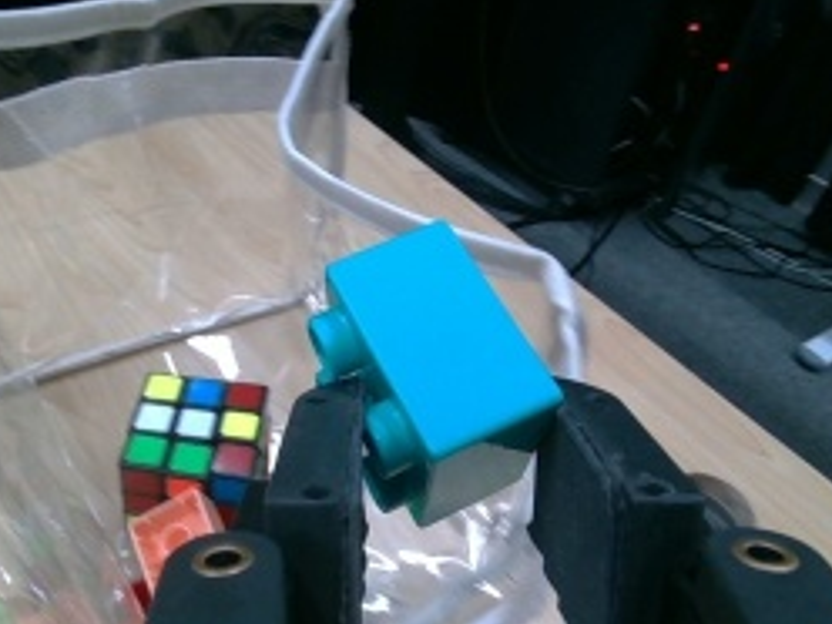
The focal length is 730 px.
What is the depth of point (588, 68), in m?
1.581
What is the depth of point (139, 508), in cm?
32.0
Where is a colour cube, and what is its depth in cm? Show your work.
Pixel: (196, 421)
Endpoints: (126, 442), (263, 452)
Size in the image = sqrt((263 - 126)**2 + (452 - 442)**2) = 137 px
Real size ~ 5.7 cm
Depth = focal length * real size / size in the image = 730 * 5.7 / 137 = 30.4 cm
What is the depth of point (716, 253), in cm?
186.6
